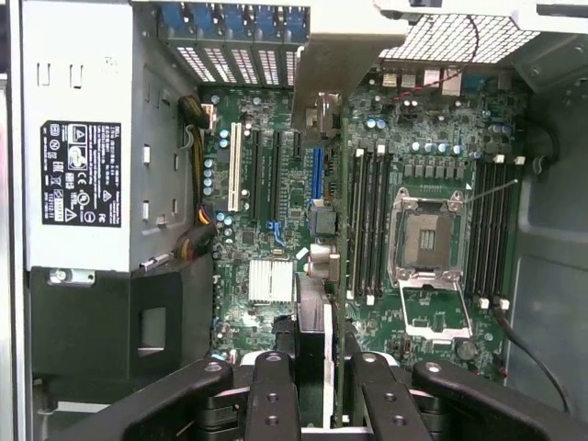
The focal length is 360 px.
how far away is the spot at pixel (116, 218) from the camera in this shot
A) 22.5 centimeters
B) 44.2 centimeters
A
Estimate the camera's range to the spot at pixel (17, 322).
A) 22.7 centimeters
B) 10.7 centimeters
A
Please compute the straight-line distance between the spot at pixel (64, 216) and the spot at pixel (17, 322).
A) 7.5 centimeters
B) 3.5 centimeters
A
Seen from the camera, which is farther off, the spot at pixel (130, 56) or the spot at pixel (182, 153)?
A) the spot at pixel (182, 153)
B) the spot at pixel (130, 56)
A
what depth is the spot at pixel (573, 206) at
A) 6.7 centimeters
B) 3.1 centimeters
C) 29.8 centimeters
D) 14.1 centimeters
C
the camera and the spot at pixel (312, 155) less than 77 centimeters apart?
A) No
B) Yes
B
